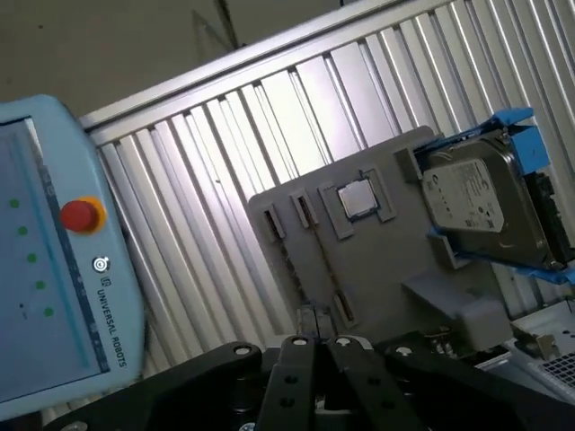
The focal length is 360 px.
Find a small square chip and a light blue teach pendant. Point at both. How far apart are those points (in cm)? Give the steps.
Small square chip: at (357, 198), depth ≈ 35.8 cm
Light blue teach pendant: at (44, 251), depth ≈ 34.3 cm
Offset across the image ≈ 31.2 cm
Depth offset = 35.8 - 34.3 = 1.5 cm
Distance = √(offset across the image² + depth offset²) = √(31.2² + 1.5²) = 31.2 cm
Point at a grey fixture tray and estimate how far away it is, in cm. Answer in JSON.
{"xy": [386, 260], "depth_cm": 37.3}
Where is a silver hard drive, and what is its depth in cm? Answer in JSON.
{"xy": [484, 202], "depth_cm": 26.8}
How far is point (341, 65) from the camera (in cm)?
37.0
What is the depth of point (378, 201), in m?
0.362
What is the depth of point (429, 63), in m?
0.374
